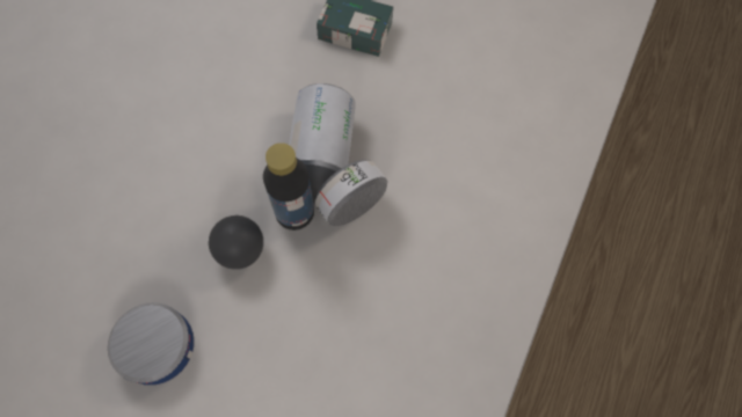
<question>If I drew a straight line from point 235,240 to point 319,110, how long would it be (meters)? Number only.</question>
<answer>0.180</answer>
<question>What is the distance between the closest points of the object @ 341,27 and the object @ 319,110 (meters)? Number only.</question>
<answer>0.101</answer>
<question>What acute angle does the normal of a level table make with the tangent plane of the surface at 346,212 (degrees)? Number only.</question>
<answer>0</answer>
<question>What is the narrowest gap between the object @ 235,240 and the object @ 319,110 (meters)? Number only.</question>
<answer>0.069</answer>
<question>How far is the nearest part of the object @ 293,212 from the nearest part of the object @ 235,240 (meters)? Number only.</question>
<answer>0.024</answer>
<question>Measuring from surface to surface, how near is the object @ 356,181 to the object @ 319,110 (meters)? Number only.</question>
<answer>0.005</answer>
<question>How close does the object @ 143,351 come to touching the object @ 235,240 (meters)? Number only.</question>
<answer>0.068</answer>
